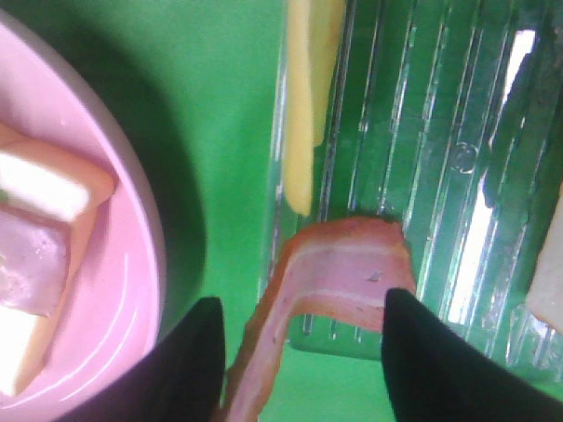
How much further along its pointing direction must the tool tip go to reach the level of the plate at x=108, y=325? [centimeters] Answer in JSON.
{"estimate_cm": 7.3}
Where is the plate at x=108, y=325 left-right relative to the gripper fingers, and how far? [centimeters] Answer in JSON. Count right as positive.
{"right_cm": -8.0}
